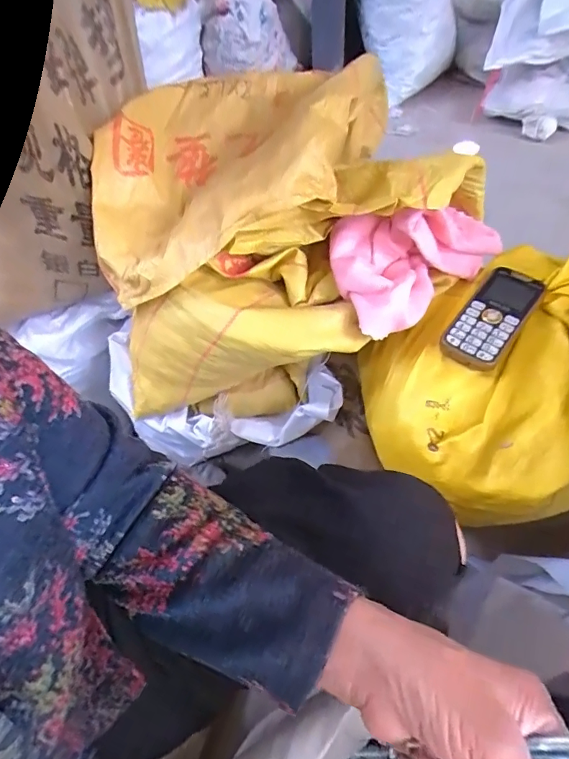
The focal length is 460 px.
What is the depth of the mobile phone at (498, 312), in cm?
46.5
